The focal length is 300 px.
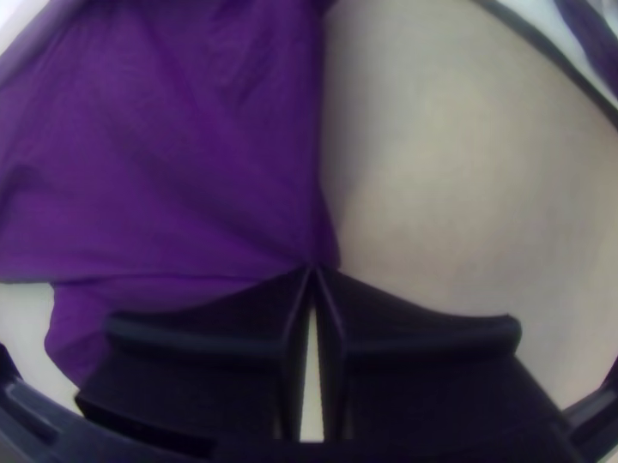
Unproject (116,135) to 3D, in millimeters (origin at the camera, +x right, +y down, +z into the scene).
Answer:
(-123, -56, 150)

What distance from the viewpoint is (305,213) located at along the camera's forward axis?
12.9 cm

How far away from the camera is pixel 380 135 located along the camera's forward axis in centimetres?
12.8

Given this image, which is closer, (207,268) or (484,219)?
(484,219)

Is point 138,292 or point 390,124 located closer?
point 390,124

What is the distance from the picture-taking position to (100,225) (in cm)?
15.4

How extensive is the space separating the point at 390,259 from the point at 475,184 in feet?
0.176

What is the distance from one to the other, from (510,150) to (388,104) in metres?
0.066

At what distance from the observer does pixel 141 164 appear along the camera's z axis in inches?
5.81

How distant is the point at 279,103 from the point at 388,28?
2.80 inches

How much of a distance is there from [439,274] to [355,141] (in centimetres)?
7.3

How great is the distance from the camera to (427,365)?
0.132 ft

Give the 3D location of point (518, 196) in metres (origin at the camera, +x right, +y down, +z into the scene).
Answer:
(0.101, -0.014, 0.117)

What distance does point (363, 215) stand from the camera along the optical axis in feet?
0.432

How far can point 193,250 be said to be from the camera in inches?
5.61

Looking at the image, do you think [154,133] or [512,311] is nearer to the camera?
[512,311]

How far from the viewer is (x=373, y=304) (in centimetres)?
6.3

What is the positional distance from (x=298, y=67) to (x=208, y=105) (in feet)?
0.165

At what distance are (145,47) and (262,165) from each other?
0.397 feet

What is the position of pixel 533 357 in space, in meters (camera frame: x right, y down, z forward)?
(0.124, 0.076, 0.119)

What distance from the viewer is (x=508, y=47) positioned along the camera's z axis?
0.109 metres
